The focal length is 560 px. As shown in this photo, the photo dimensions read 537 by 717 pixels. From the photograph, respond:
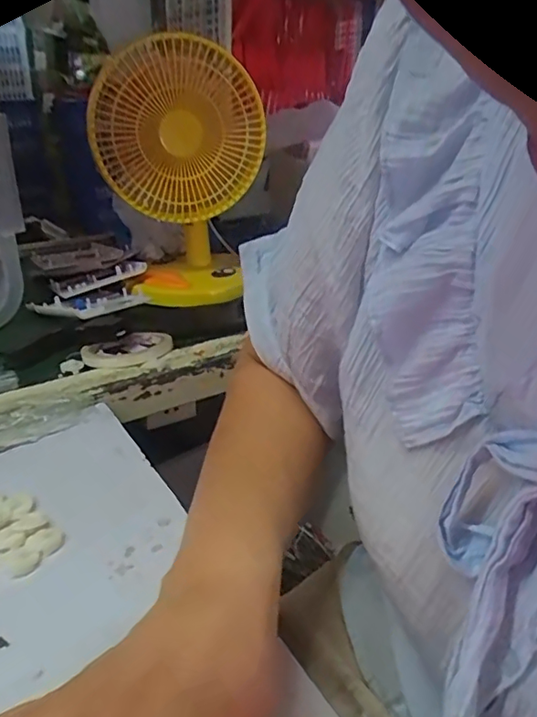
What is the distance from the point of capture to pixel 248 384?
386 mm

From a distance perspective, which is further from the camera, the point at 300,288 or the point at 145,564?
the point at 145,564

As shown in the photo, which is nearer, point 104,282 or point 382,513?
point 382,513

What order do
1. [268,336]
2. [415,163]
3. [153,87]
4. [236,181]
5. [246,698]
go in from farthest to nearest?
[236,181] > [153,87] > [268,336] > [415,163] > [246,698]

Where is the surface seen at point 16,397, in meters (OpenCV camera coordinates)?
(-0.235, 0.036, 0.521)

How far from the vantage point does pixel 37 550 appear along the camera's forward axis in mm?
373

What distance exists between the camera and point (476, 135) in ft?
0.724

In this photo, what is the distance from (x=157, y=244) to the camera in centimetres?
89.2

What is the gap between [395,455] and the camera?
258mm

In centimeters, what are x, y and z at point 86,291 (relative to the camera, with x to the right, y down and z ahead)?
(-24.8, -9.1, 75.8)

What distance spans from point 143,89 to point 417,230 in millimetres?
541

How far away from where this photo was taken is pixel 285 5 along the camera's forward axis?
6.905 ft

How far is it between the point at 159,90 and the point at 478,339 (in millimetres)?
583

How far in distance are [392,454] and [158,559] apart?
0.657ft

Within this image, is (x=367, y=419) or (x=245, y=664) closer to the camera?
(x=245, y=664)

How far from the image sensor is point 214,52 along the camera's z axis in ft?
2.166

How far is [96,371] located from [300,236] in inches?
13.47

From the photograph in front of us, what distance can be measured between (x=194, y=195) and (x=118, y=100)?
14.4cm

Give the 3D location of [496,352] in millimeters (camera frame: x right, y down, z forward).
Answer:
(88, -2, 214)

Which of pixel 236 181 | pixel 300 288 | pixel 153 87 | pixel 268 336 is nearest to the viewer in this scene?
pixel 300 288

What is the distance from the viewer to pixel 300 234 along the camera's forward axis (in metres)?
0.309

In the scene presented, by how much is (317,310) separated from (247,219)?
2.882 feet

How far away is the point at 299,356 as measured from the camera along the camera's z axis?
32.5 centimetres
